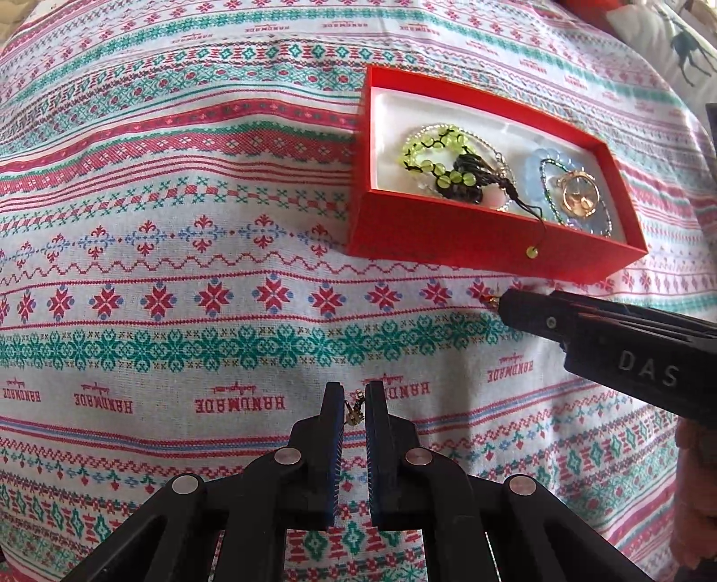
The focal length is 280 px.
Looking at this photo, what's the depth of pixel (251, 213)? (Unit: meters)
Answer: approximately 0.173m
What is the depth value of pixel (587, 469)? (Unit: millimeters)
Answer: approximately 160mm
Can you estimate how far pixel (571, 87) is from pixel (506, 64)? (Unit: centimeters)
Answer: approximately 11.5cm
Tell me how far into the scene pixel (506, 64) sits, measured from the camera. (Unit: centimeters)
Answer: approximately 28.1cm
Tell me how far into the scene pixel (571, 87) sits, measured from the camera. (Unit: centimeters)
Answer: approximately 30.0cm
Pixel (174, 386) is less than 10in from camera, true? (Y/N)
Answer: Y
